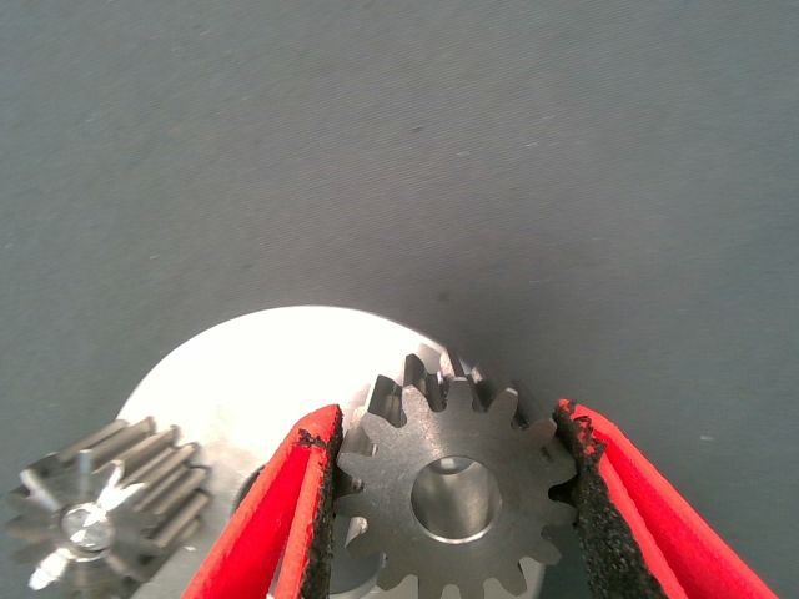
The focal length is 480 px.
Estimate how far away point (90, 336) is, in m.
0.15
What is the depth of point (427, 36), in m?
0.14
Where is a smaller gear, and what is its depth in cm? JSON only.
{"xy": [456, 499], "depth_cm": 8.5}
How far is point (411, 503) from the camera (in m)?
0.08
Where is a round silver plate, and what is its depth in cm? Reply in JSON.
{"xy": [275, 362], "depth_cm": 14.2}
